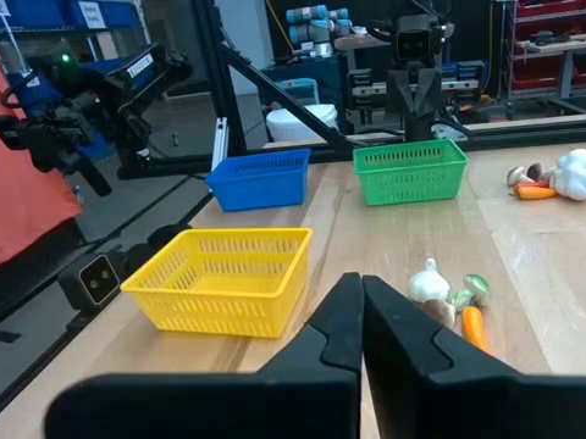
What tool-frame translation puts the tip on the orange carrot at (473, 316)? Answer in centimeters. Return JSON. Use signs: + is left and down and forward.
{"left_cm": -10.8, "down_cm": 12.8, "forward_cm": 17.5}
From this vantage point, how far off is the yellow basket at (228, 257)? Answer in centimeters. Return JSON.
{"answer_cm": 43.3}
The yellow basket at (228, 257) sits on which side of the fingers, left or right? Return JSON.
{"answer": "left"}
